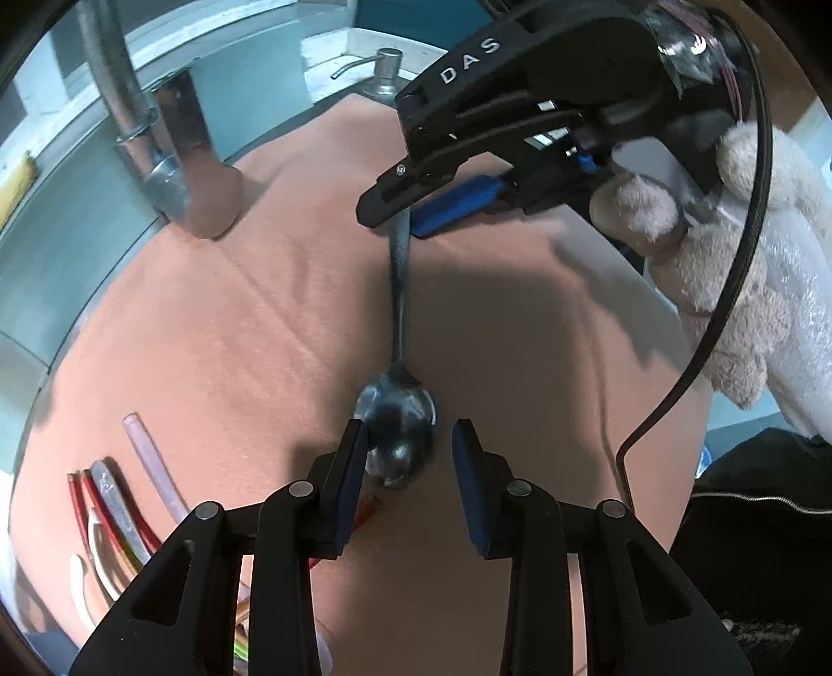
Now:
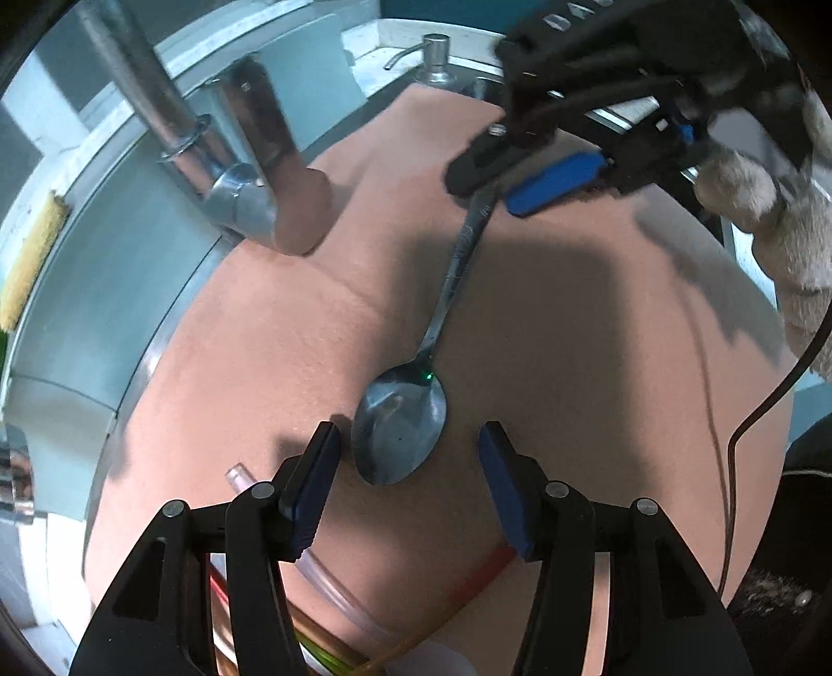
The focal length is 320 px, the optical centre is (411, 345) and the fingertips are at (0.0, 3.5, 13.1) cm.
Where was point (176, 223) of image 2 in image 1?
[124, 199]
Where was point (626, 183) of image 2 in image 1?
[533, 205]
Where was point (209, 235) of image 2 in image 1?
[148, 213]
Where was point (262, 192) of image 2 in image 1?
[183, 181]
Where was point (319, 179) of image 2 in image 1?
[234, 174]
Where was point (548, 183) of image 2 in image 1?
[448, 207]
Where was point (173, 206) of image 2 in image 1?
[123, 183]
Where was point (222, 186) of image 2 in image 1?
[159, 172]
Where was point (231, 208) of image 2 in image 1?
[161, 192]
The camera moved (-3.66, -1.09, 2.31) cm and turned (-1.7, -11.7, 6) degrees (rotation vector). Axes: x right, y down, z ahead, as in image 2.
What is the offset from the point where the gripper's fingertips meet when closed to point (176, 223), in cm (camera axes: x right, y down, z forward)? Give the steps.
Same point in image 1: (124, 199)
Lens distortion: too large to triangulate
Estimated depth: about 18.4 cm
Right of the camera: about -18.2 cm
Down from the camera: about -9.4 cm
Offset = (right, down, depth) - fingertips = (-18.2, -9.4, 18.4) - (0.0, 3.5, 13.1) = (-18.2, -12.9, 5.3) cm
Would the fingertips close on that exact spot? no
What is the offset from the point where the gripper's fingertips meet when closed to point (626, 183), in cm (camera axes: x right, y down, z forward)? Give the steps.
Same point in image 1: (533, 205)
Lens distortion: too large to triangulate
Estimated depth: about 14.2 cm
Right of the camera: about 13.0 cm
Down from the camera: about -9.7 cm
Offset = (right, down, depth) - fingertips = (13.0, -9.7, 14.2) - (0.0, 3.5, 13.1) = (13.0, -13.2, 1.1) cm
Would the fingertips close on that exact spot? no
